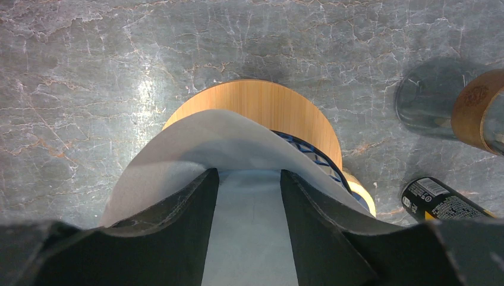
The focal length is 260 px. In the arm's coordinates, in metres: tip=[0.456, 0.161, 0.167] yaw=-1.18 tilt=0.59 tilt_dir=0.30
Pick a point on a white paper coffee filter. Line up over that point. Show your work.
White paper coffee filter: pixel (219, 136)
Going straight down, the gripper lands at: (247, 173)
Error right in the image ≈ -0.013 m
Error up in the image ≈ 0.028 m
Image right, in the arm's axes = (cos(yaw), sin(yaw)) = (cos(-1.18), sin(-1.18)) = (0.381, -0.925)
Image up, in the arm's axes = (-sin(yaw), cos(yaw)) = (0.925, 0.381)
Move = error right × image right + error up × image up = -0.013 × (0.381, -0.925) + 0.028 × (0.925, 0.381) = (0.021, 0.023) m
New position = tip + move = (0.456, 0.161) + (0.021, 0.023) = (0.477, 0.184) m
Distance to move = √(0.021² + 0.023²) = 0.031 m
Lined up already (within 0.02 m)? 0.031 ≥ 0.02, so no
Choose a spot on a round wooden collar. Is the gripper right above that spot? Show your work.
Round wooden collar: pixel (262, 98)
Going straight down, the gripper lands at: (247, 173)
Error right in the image ≈ 0.010 m
Error up in the image ≈ 0.042 m
Image right, in the arm's axes = (cos(yaw), sin(yaw)) = (cos(-1.18), sin(-1.18)) = (0.381, -0.925)
Image up, in the arm's axes = (-sin(yaw), cos(yaw)) = (0.925, 0.381)
Move = error right × image right + error up × image up = 0.010 × (0.381, -0.925) + 0.042 × (0.925, 0.381) = (0.043, 0.007) m
New position = tip + move = (0.456, 0.161) + (0.043, 0.007) = (0.499, 0.168) m
Distance to move = √(0.043² + 0.007²) = 0.044 m
Lined up (within 0.02 m)? 0.044 ≥ 0.02, so no
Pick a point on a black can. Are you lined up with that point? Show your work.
Black can: pixel (439, 199)
Going straight down, the gripper lands at: (247, 173)
Error right in the image ≈ 0.220 m
Error up in the image ≈ -0.084 m
Image right, in the arm's axes = (cos(yaw), sin(yaw)) = (cos(-1.18), sin(-1.18)) = (0.381, -0.925)
Image up, in the arm's axes = (-sin(yaw), cos(yaw)) = (0.925, 0.381)
Move = error right × image right + error up × image up = 0.220 × (0.381, -0.925) + (-0.084) × (0.925, 0.381) = (0.006, -0.236) m
New position = tip + move = (0.456, 0.161) + (0.006, -0.236) = (0.462, -0.075) m
Distance to move = √(0.006² + (-0.236)²) = 0.236 m
Lined up (within 0.02 m)? 0.236 ≥ 0.02, so no
